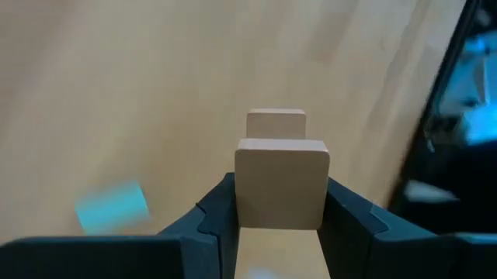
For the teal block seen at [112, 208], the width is 4.6 cm.
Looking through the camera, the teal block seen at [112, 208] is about 26.5 cm away.
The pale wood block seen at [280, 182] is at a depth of 8.8 cm.
